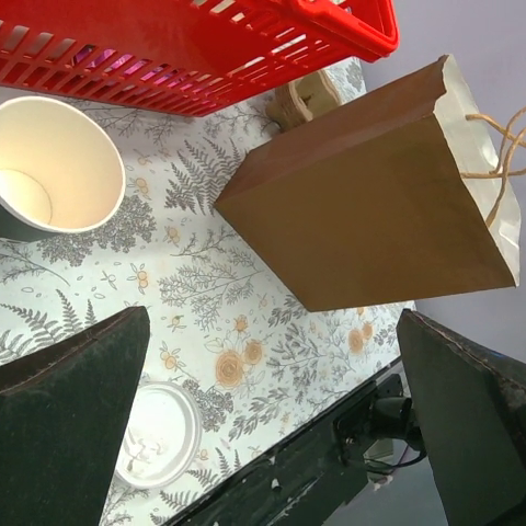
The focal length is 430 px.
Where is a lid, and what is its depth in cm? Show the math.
Pixel: (162, 432)
Opposite edges: (148, 488), (176, 386)
Apparent size = √((176 - 148)² + (488 - 386)²) = 106 px
Real size ≈ 9.3 cm
Depth = focal length · real size / apparent size = 430 · 9.3 / 106 = 37.7 cm
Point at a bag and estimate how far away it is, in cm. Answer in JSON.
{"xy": [381, 202], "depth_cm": 40.8}
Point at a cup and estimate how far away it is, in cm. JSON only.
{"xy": [48, 172], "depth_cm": 34.3}
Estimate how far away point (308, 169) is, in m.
0.412
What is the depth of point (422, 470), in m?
0.769
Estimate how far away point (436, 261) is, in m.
0.439
